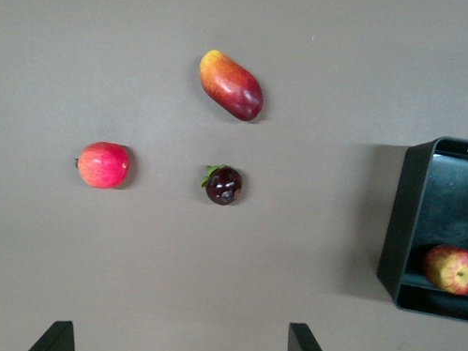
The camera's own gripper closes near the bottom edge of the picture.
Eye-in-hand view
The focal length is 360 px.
1. For alignment with the smooth pinkish-red round fruit at (104, 165), is a rightward move of the end effector required?
(1) Yes
(2) No
(2) No
2. Does the hand's line of travel pass the small dark purple fruit at (224, 186) at a distance of 0.03 meters or less?
(1) Yes
(2) No
(2) No
3. Could you estimate how far the red-and-yellow mango-like fruit at (231, 84) is from the fingertips of the gripper?
(1) 0.201 meters
(2) 0.042 meters
(3) 0.441 meters
(4) 0.091 meters
(3) 0.441 meters
4. Vertical misalignment, gripper frame, to the smooth pinkish-red round fruit at (104, 165): how much and which way?
(1) down 0.086 meters
(2) up 0.086 meters
(2) up 0.086 meters
